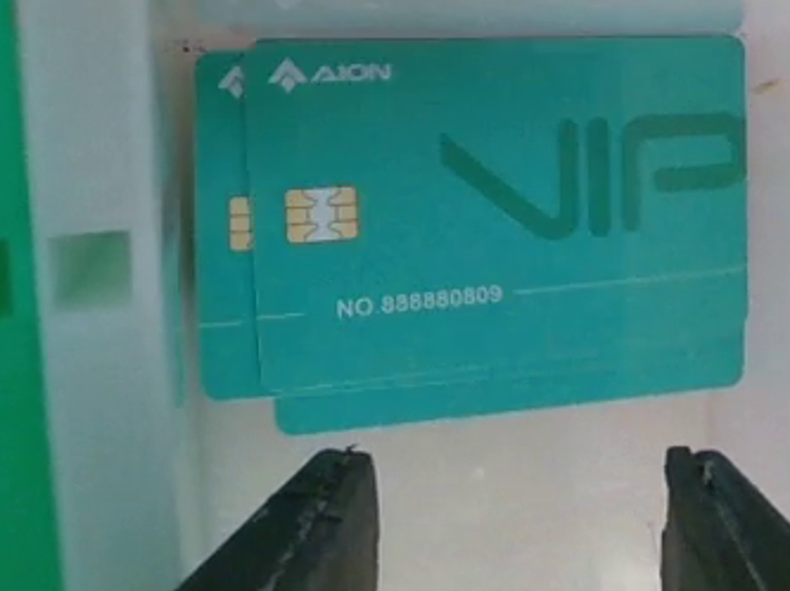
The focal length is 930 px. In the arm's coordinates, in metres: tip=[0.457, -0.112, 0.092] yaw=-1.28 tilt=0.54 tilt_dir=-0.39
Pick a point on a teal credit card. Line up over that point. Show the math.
Teal credit card: pixel (499, 221)
Where the gripper would land: (392, 366)
Error right in the picture ≈ 0.017 m
Error up in the picture ≈ 0.023 m
Picture right, in the arm's axes = (cos(yaw), sin(yaw)) = (cos(-1.28), sin(-1.28)) = (0.287, -0.958)
Picture up, in the arm's axes = (-sin(yaw), cos(yaw)) = (0.958, 0.287)
Move = error right * picture right + error up * picture up = 0.017 * (0.287, -0.958) + 0.023 * (0.958, 0.287) = (0.027, -0.010) m
Goal = tip + move = (0.457, -0.112) + (0.027, -0.010) = (0.484, -0.122) m
Distance to move = sqrt(0.027^2 + (-0.010)^2) = 0.029 m
Lined up before the move (within 0.02 m)? 0.029 >= 0.02, so no
